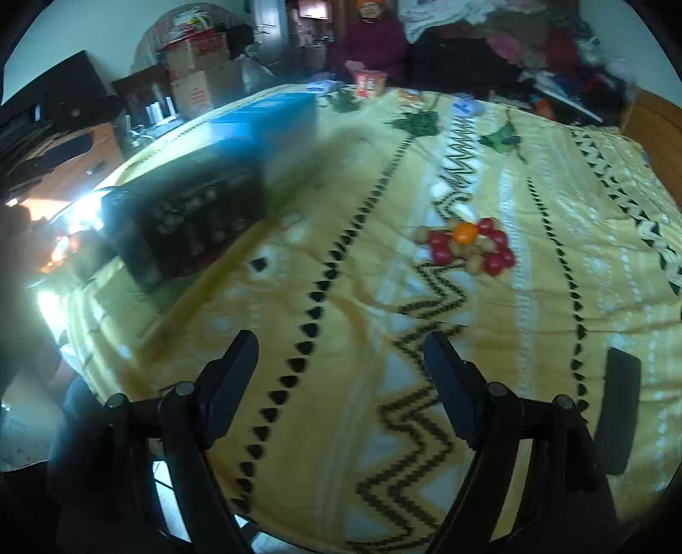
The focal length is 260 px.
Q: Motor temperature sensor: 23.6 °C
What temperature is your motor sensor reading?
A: 23.6 °C
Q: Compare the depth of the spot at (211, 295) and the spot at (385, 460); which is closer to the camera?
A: The spot at (385, 460).
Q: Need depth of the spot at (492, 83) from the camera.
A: 947 mm.
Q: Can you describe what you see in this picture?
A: I see a yellow patterned cloth with a cluster of small red, orange and tan round items on it, a dark and blue box to the left, some green leafy items farther back, and a person in a purple top at the far side, with two black gripper fingers in front.
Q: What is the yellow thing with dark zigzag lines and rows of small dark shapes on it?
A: It is a patterned cloth spread over a wide flat surface.
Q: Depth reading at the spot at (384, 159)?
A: 466 mm.
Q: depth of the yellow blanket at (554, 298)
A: 240 mm.
